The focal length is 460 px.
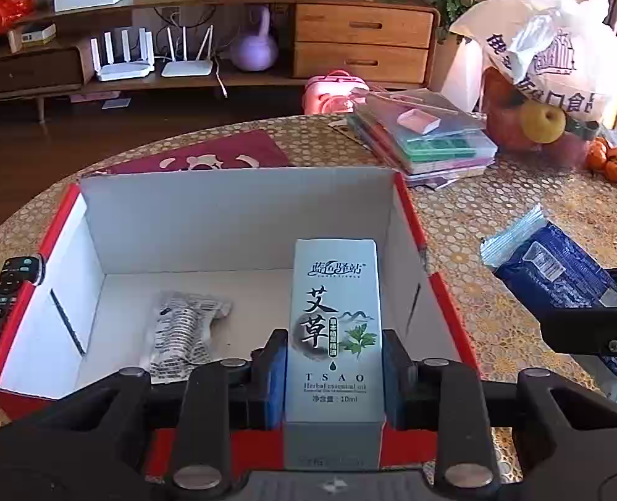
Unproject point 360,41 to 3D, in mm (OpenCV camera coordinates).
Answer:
(185, -756, 1554)

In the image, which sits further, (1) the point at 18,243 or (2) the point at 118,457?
(1) the point at 18,243

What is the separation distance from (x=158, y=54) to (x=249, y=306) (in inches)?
67.41

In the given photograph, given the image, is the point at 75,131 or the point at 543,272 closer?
the point at 543,272

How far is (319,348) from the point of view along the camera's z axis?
0.14 m

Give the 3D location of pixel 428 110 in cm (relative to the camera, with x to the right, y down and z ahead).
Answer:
(16.0, -18.8, 59.0)

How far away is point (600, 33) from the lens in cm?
47.6

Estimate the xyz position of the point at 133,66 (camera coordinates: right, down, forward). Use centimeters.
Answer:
(-72.1, -73.9, 168.7)

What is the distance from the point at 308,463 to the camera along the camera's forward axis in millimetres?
129

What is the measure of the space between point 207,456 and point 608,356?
14.0 centimetres

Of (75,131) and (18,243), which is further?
(75,131)

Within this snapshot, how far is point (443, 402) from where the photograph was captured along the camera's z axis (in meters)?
0.08

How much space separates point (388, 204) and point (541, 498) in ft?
1.17

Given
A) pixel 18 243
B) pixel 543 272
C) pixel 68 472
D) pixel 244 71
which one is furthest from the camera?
pixel 244 71

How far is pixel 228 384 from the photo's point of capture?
9.2 cm

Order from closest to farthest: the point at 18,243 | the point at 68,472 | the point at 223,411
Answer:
the point at 68,472
the point at 223,411
the point at 18,243

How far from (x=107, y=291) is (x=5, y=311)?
0.342 ft

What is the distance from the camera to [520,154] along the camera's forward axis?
2.078ft

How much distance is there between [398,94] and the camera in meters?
0.62

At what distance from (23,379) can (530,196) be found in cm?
58.5

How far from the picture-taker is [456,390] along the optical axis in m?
0.09

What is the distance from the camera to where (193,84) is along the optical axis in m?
1.66

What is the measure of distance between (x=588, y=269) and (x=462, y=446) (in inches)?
6.01
